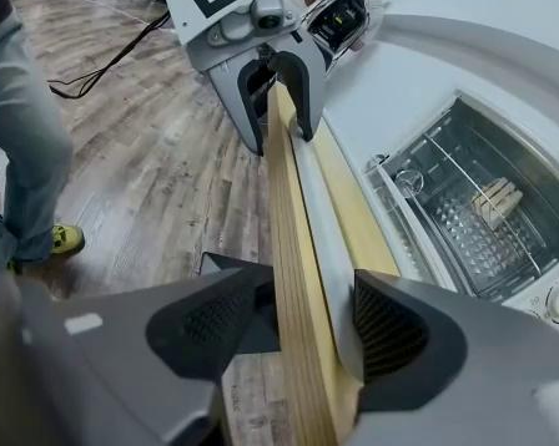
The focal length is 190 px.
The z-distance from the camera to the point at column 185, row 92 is 126.7 centimetres.
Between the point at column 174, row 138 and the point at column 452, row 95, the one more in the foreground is the point at column 452, row 95.
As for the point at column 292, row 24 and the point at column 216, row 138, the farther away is the point at column 216, row 138.
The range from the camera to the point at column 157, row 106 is 101.8 centimetres.
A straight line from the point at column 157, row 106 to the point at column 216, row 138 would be 47.2 centimetres long.
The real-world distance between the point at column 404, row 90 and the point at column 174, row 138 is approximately 138.1 centimetres.
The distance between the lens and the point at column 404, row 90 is 71.1 centimetres.
